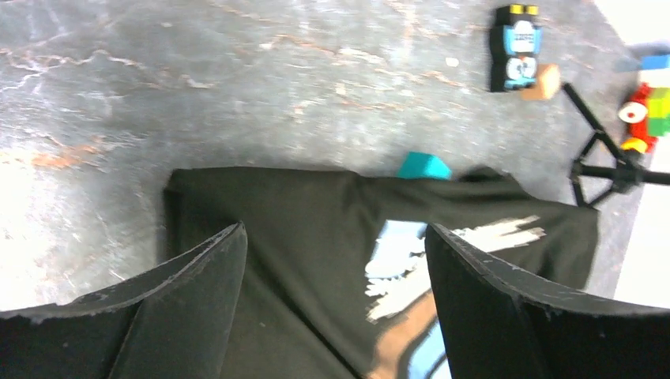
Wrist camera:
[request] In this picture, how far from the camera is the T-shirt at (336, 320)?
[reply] Its depth is about 23.0 cm.
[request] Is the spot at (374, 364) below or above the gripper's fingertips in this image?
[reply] In the image, the spot at (374, 364) is below the gripper's fingertips.
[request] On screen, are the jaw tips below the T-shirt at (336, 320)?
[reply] No.
